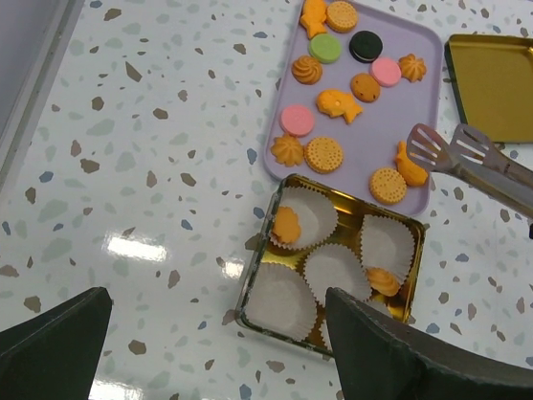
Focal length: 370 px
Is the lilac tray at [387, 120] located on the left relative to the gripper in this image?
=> no
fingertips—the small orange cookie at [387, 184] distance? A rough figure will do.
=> 38 cm
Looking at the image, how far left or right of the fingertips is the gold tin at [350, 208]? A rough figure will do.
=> right 14 cm
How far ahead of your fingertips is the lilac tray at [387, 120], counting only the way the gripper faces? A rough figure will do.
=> 37 cm
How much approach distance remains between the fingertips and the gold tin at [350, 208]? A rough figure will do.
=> 22 cm
